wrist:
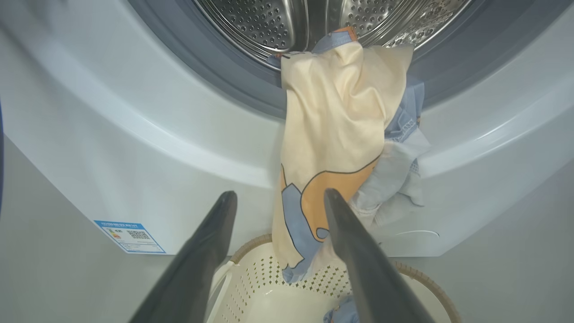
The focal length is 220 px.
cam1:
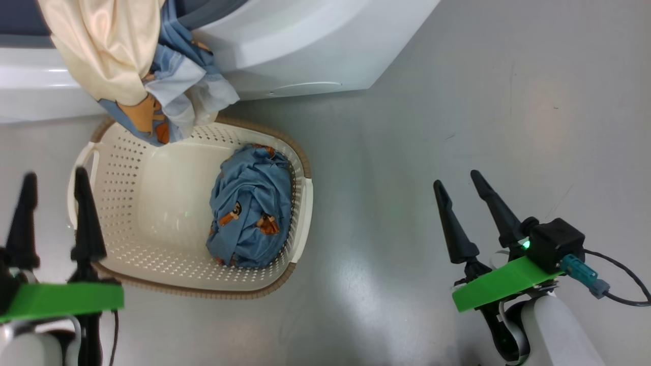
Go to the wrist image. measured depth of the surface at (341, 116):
6.5 in.
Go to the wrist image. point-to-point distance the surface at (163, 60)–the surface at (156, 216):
7.7 in.
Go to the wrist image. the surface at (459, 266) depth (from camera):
16.1 in.
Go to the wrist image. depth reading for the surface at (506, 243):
17.8 in.
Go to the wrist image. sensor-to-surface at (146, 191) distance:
9.1 in.
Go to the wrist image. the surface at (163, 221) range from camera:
10.9 in.
